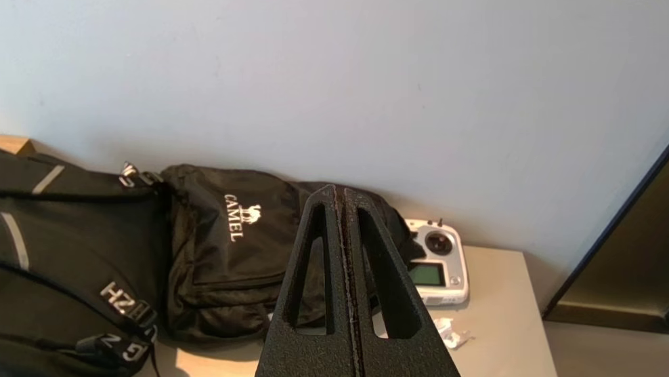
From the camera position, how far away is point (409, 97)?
25.34 inches

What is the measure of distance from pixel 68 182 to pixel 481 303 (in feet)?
2.163

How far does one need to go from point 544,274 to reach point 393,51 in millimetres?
559

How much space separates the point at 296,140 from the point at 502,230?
0.406 metres

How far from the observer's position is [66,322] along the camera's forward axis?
46.4 cm

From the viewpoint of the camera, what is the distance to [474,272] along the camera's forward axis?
78.4cm

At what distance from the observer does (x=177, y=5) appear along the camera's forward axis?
0.575 meters

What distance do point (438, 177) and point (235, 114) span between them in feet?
1.127

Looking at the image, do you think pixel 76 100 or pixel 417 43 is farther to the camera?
pixel 76 100

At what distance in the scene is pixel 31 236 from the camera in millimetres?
482

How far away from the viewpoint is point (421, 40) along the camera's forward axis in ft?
1.934

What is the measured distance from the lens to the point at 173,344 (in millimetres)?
622

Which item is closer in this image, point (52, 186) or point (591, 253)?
point (52, 186)

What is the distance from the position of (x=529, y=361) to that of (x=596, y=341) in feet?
1.603

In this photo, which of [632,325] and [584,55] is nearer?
[584,55]

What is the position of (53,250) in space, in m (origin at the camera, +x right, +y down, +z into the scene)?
(-0.330, 0.072, 0.484)

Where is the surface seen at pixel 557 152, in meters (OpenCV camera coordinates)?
(0.336, -0.053, 0.691)

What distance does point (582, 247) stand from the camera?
82.5 centimetres

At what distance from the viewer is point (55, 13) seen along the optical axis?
23.22 inches

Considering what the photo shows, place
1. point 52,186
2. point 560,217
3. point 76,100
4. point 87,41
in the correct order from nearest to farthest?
1. point 52,186
2. point 87,41
3. point 76,100
4. point 560,217

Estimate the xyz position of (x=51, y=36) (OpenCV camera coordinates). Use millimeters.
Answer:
(-409, -218, 613)

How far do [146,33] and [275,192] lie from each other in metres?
0.296

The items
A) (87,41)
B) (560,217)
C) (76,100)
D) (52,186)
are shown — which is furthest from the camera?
(560,217)
